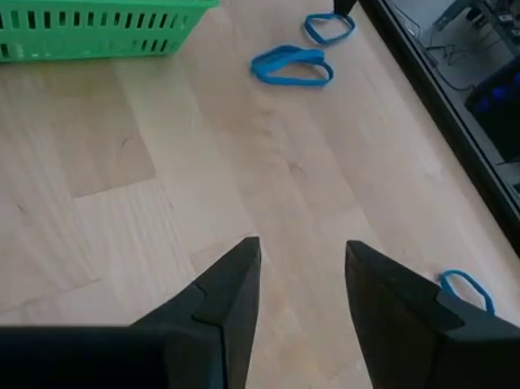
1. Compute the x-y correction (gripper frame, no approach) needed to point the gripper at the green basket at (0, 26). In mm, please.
147 mm to the left, 70 mm up
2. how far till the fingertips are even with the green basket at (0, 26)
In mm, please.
roughly 101 mm
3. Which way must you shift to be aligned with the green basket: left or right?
left
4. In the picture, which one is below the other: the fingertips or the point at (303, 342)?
the point at (303, 342)
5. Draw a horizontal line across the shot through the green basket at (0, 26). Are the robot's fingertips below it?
yes
